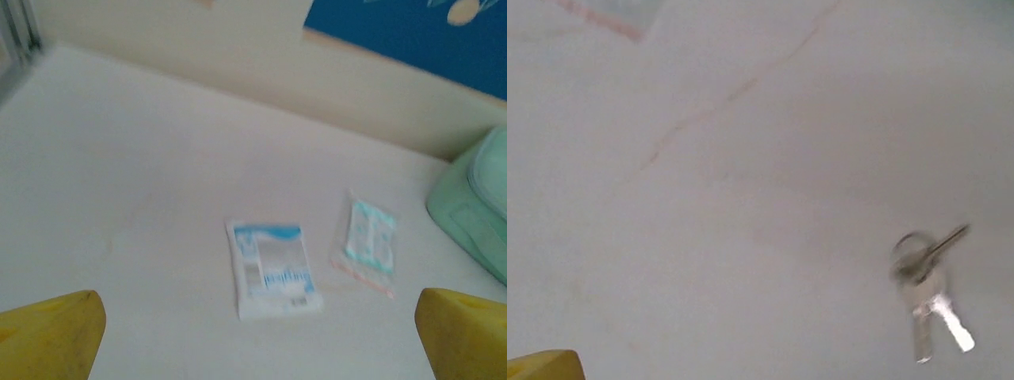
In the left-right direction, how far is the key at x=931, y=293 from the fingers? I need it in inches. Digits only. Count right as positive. 2.0
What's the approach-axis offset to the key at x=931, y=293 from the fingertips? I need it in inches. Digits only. 3.8
